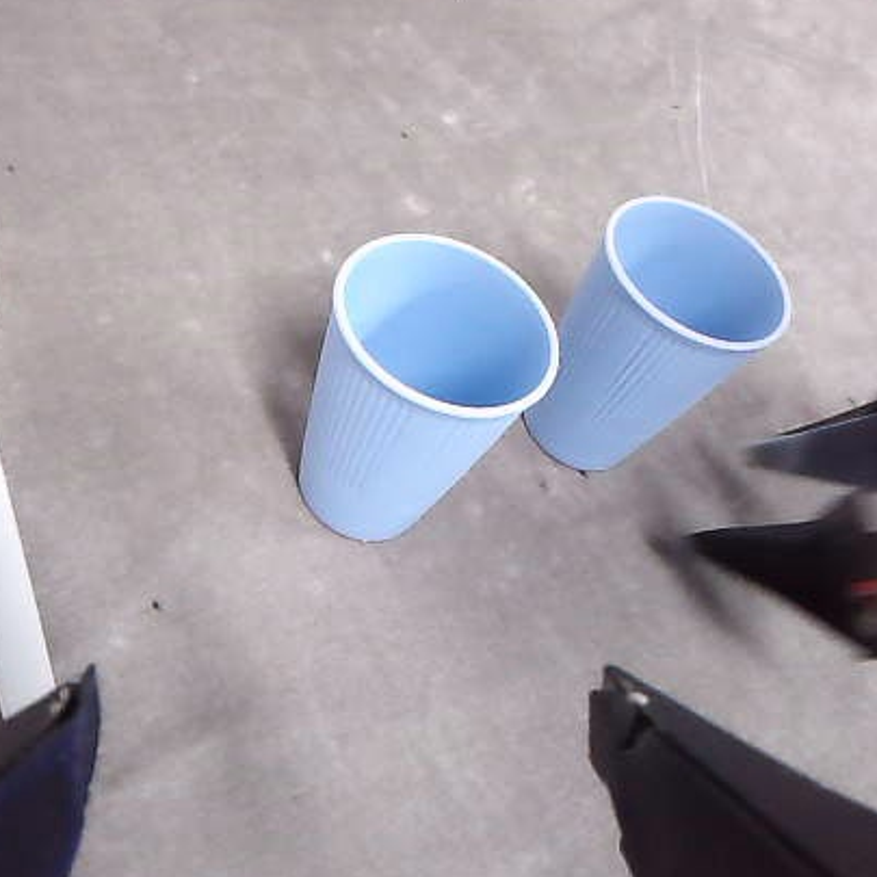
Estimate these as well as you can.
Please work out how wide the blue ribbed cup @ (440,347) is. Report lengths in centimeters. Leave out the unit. 7.2
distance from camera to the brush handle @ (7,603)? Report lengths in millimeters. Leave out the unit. 337
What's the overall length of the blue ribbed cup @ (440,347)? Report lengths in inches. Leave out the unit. 4.5
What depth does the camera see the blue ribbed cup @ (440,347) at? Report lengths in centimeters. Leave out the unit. 39.9
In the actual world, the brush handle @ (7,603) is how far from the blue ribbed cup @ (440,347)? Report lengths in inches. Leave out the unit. 7.6
